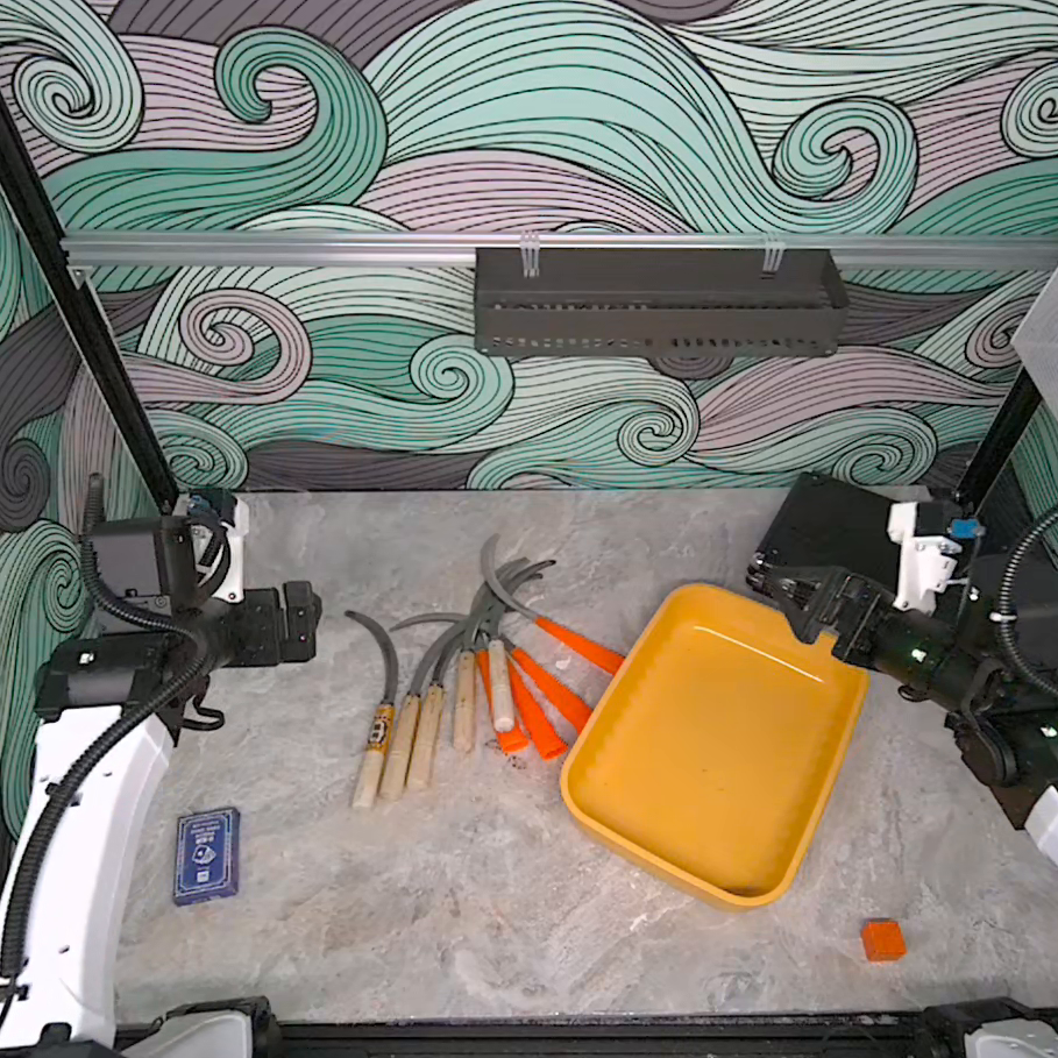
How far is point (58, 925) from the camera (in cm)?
41.9
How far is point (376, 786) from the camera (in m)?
0.927
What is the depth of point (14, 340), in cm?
92.2
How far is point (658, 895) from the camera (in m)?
0.869
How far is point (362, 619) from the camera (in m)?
1.101
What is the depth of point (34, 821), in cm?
45.5
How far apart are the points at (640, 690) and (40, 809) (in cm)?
67.3
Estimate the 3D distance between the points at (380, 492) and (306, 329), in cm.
27.2
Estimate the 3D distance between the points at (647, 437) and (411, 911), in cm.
70.3
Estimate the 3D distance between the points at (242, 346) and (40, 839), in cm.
78.8
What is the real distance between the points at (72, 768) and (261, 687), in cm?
56.6
